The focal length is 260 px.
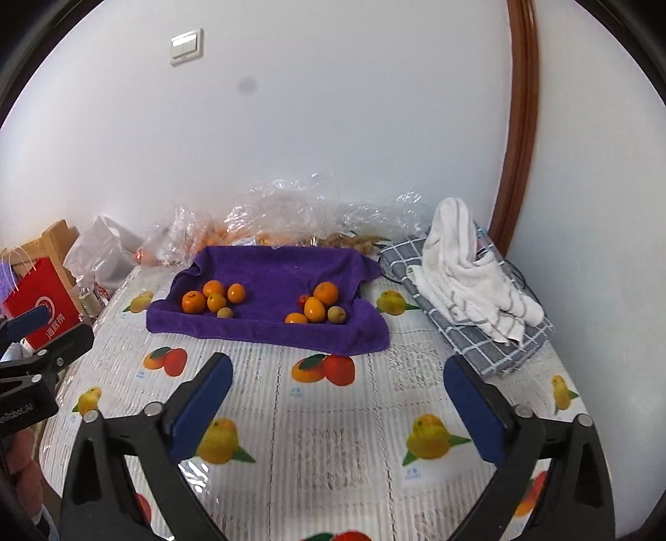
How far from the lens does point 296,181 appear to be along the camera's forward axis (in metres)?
0.499

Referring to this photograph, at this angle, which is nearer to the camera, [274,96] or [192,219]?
[274,96]

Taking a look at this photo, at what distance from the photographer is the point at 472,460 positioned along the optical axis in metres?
0.212

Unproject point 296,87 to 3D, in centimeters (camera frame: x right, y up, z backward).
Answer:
(-8.7, 41.4, -42.1)

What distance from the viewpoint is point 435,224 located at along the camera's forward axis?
0.491 meters

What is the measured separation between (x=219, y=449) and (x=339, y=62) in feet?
2.248

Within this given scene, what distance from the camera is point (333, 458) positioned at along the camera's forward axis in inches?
9.04

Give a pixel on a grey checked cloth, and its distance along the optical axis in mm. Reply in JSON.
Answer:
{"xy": [473, 341], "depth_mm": 329}

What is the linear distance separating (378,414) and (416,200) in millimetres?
406

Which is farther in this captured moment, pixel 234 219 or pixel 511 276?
pixel 234 219

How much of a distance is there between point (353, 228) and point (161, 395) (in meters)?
0.437

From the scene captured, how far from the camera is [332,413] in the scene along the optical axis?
10.89 inches

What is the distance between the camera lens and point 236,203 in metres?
0.545

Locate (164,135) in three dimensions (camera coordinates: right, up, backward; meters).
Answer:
(-0.433, 0.366, -0.449)

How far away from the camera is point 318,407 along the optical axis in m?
0.283

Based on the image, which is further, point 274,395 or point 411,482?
point 274,395

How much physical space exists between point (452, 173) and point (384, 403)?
53.6 cm

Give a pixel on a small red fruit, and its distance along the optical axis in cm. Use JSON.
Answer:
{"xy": [303, 300], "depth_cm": 40.3}

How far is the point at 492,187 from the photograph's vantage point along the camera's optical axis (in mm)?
556

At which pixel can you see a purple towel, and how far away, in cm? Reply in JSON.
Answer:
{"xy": [266, 271], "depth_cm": 49.2}
